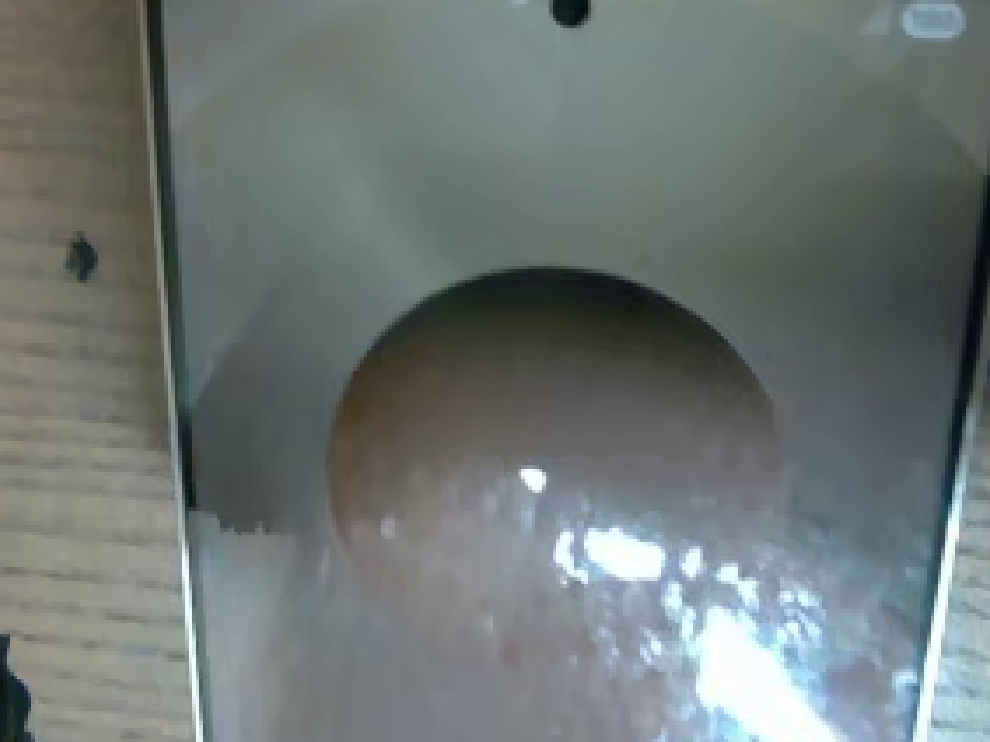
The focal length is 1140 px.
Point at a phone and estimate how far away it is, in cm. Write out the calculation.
Location: (585, 183)
Edges: (176, 432), (970, 432)
Apparent size = 970 − 176 = 794 px
True size ≈ 7.9 cm
Distance = focal length × true size / apparent size = 1140 × 7.9 / 794 = 11.3 cm
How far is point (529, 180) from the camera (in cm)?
10.3
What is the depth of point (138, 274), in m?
0.12
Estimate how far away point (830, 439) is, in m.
0.11
